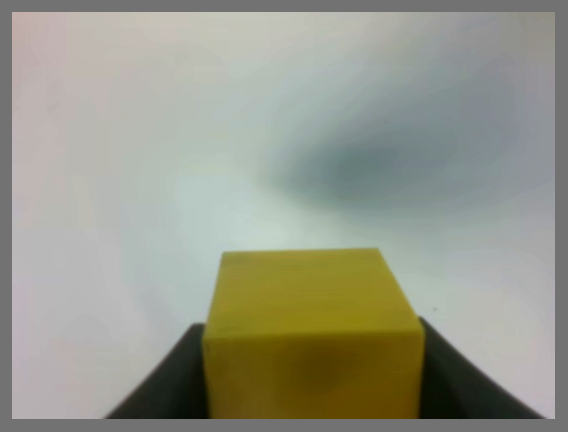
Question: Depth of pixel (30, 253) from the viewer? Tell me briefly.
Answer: About 23.3 centimetres from the camera.

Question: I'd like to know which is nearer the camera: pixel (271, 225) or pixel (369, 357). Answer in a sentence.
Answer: Pixel (369, 357) sits closer.

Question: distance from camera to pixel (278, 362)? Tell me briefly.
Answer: Roughly 9.8 centimetres.

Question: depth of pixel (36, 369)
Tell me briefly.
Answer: Around 24.7 centimetres.

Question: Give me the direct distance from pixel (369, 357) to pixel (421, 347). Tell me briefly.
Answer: Roughly 1.0 centimetres in a straight line.

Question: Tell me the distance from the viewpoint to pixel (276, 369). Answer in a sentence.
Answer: The camera is 9.8 centimetres from pixel (276, 369).

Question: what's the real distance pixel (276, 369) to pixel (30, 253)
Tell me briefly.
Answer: About 17.5 centimetres.

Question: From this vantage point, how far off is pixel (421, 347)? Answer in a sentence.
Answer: Its depth is about 10.0 centimetres.

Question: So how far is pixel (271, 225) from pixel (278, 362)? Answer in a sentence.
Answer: It comes to 11.6 centimetres.

